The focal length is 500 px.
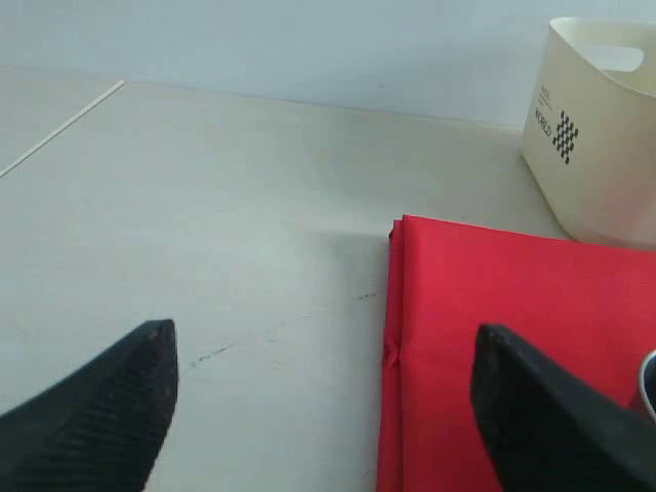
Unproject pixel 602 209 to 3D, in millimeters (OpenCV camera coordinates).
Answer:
(223, -11, 411)

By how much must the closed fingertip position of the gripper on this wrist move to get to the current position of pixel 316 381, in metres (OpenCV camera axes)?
(-0.008, 0.069, 0.202)

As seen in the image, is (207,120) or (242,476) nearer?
(242,476)

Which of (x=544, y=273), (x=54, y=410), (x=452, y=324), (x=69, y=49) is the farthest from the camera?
(x=69, y=49)

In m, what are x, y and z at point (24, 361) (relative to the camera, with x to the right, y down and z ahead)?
(-0.191, 0.087, 0.322)

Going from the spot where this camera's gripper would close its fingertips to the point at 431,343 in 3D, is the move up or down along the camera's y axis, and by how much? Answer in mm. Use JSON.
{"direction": "down", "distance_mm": 42}

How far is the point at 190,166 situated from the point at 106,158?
0.294 ft

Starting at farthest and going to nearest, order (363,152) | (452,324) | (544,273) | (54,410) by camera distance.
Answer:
1. (363,152)
2. (544,273)
3. (452,324)
4. (54,410)

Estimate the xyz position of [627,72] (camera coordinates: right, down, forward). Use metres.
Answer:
(0.337, -0.169, 0.570)

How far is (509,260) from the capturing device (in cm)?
38.6

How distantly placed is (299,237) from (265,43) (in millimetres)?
327

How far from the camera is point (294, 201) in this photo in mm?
489

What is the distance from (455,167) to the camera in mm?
562

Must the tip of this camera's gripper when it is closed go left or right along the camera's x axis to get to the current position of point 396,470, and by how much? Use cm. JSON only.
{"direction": "right", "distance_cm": 3.4}

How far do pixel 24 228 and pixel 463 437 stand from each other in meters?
0.38

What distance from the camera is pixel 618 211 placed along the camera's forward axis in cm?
40.2

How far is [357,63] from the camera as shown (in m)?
0.65

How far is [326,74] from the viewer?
26.18 inches

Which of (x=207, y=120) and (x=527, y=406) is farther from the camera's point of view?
(x=207, y=120)

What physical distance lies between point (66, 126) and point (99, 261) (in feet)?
0.87

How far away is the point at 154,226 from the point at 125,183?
0.08 metres

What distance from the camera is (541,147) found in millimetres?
513

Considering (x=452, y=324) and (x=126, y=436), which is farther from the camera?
(x=452, y=324)

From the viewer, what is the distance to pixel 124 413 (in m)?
0.09

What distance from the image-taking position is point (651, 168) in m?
0.37

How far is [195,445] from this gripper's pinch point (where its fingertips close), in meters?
0.20

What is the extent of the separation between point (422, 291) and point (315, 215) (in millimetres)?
158
